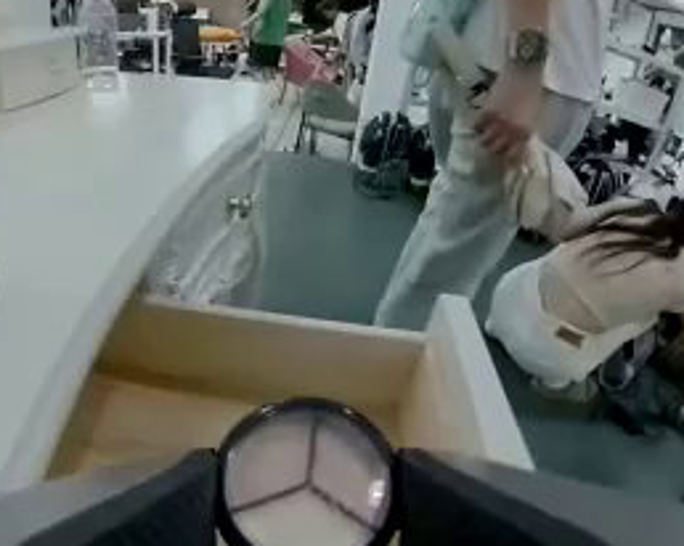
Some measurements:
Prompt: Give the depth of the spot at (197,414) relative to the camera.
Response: 27.9 centimetres

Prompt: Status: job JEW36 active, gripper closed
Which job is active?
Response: JEW36

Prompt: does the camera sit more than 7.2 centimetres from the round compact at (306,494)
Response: yes

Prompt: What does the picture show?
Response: A gripper holds a round black-rimmed compact over an open wooden drawer, with people and furniture in the background.

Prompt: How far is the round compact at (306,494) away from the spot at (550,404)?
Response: 136.8 centimetres

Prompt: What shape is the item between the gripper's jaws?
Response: It is round.

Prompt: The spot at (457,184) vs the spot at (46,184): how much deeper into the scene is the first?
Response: 50.7 centimetres

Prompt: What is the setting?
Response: It is a busy indoor room with desks, chairs and people.

